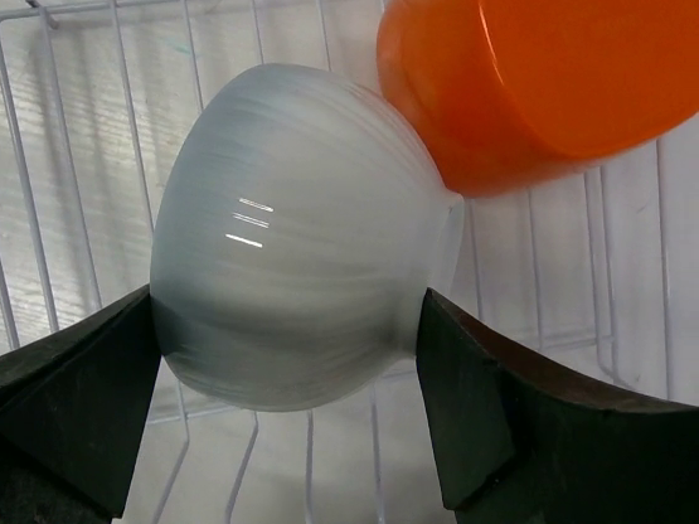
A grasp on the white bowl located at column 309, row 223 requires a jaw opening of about 7.3 cm.
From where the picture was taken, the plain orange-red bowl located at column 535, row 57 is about 15.3 cm away.
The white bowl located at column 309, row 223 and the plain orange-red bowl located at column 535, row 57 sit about 9.3 cm from each other.
